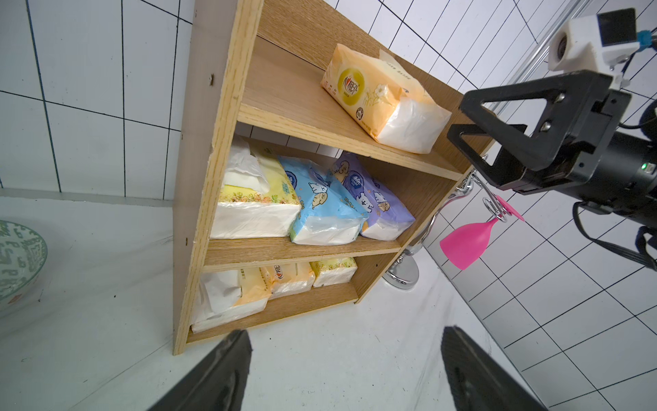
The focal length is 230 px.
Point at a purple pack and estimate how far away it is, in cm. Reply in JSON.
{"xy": [391, 219], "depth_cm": 34.3}
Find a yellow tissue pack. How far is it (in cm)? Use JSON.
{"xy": [386, 100], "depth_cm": 21.1}
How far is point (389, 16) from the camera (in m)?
0.430
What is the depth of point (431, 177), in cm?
36.0
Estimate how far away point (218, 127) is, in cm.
14.1
